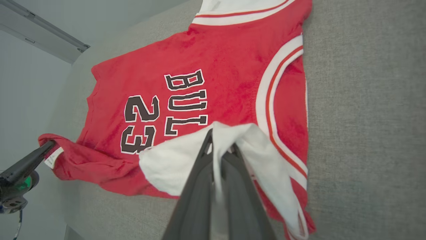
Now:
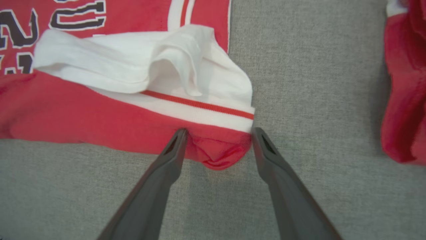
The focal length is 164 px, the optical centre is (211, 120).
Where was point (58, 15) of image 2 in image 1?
[173, 100]
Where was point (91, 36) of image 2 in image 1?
[197, 116]
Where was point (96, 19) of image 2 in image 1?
[200, 103]
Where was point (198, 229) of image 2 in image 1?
out of view
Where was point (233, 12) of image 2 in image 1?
[309, 94]
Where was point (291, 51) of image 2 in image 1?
[370, 125]
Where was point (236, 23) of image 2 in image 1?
[312, 102]
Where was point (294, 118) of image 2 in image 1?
[381, 188]
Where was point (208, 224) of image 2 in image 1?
out of view
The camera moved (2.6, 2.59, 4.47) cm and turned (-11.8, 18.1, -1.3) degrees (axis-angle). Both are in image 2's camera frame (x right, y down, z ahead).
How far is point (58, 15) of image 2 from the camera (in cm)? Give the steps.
In image 1: (173, 100)
Lens distortion: too large to triangulate
Depth ≈ 14.6 cm
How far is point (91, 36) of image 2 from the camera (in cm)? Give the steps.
In image 1: (197, 116)
Lens distortion: small
With the camera's turn undone = (197, 116) rotated by (11.8, -18.1, 1.3) degrees = (141, 78)
Shift in x = 141 - 91 = 50 px
Pixels from centre = 141 - 211 = -70 px
Depth = (focal length × move right - pixels from centre × move ahead) / shift = (164 × 2.6 - (-70) × 4.47) / 50 = (426.4 - (-312.9)) / 50 = 739.3 / 50 = 14.8 cm
